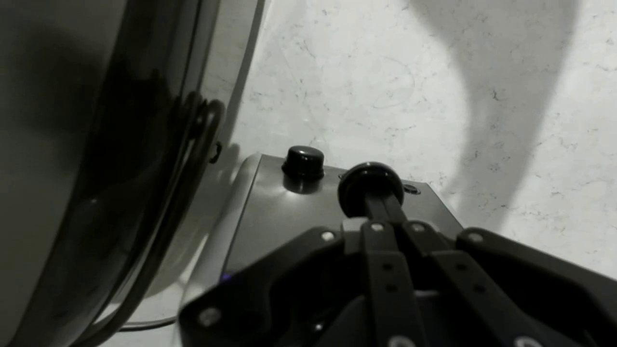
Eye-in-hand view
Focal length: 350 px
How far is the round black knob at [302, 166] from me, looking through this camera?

24.2 cm

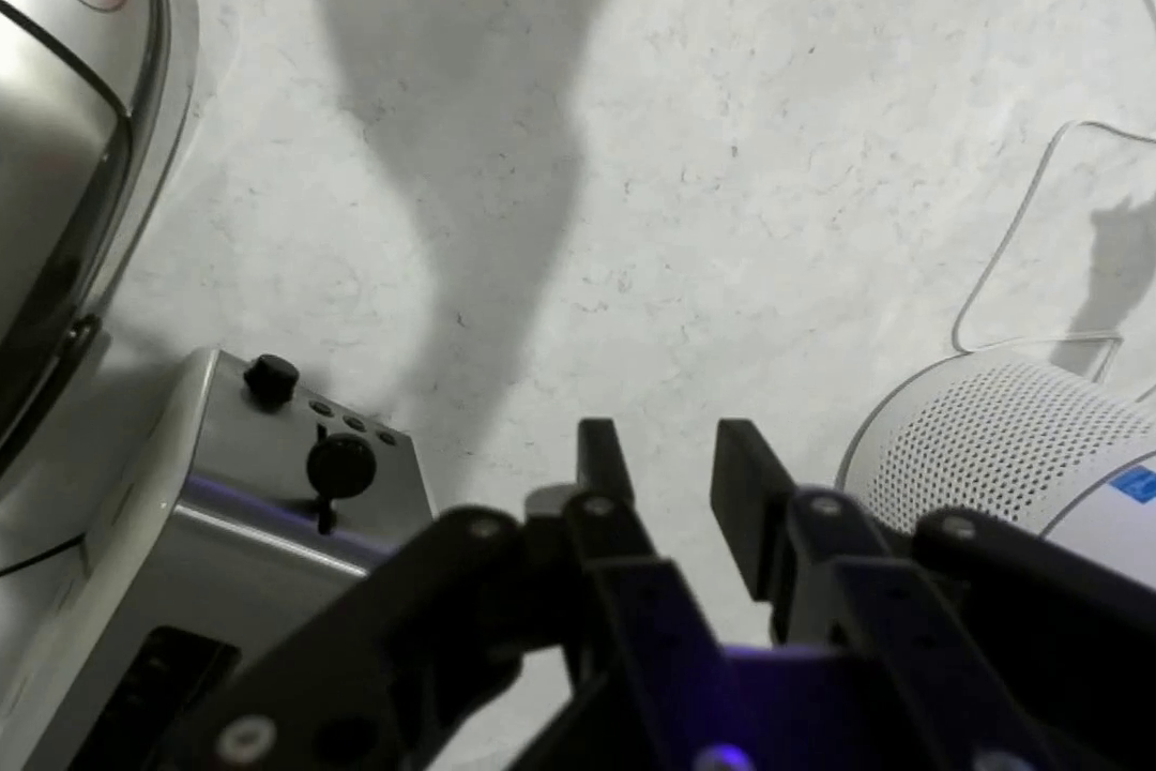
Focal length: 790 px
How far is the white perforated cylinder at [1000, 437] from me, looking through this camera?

53.9 cm

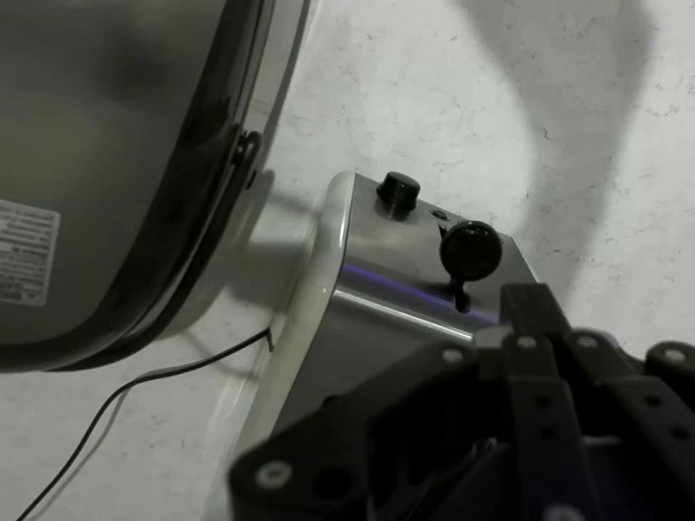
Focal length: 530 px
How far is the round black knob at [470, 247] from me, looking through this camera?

26.8 cm

